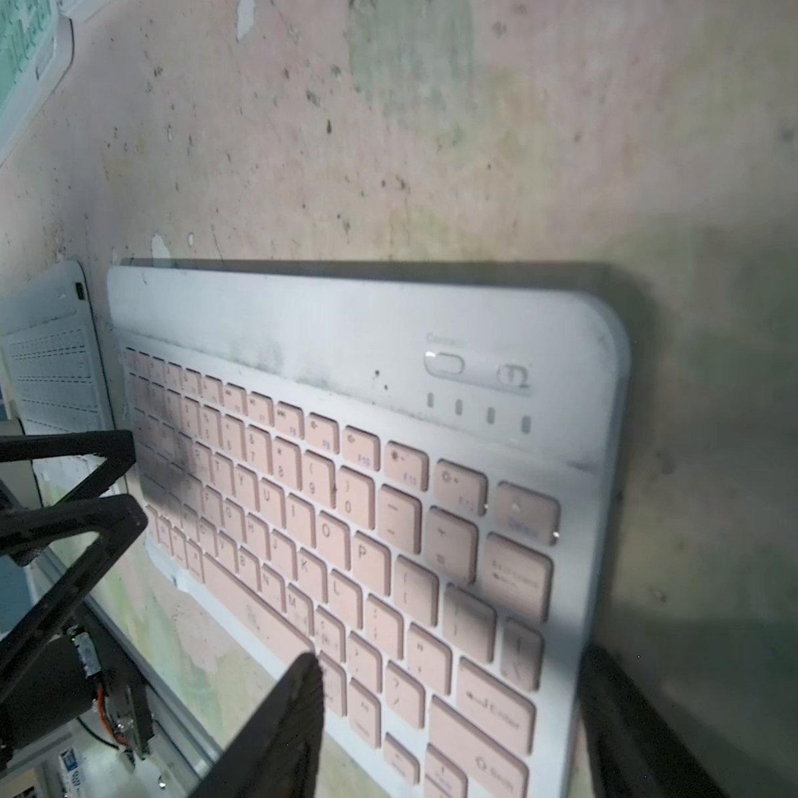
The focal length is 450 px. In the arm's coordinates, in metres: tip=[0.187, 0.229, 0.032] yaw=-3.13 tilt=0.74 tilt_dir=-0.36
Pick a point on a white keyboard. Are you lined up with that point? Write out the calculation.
White keyboard: at (376, 433)
Going straight down, the gripper lands at: (472, 640)
Gap right in the picture ≈ -0.031 m
Gap up in the picture ≈ 0.040 m
Picture right, in the arm's axes = (cos(yaw), sin(yaw)) = (cos(-3.13), sin(-3.13)) = (-1.000, -0.012)
Picture up, in the arm's axes = (-sin(yaw), cos(yaw)) = (0.012, -1.000)
Move = gap right × picture right + gap up × picture up = -0.031 × (-1.000, -0.012) + 0.040 × (0.012, -1.000) = (0.031, -0.040) m
New position = tip + move = (0.187, 0.229) + (0.031, -0.040) = (0.218, 0.189) m
Length of the move = √(0.031² + (-0.040)²) = 0.051 m
Lined up (within 0.02 m)? 0.051 ≥ 0.02, so no
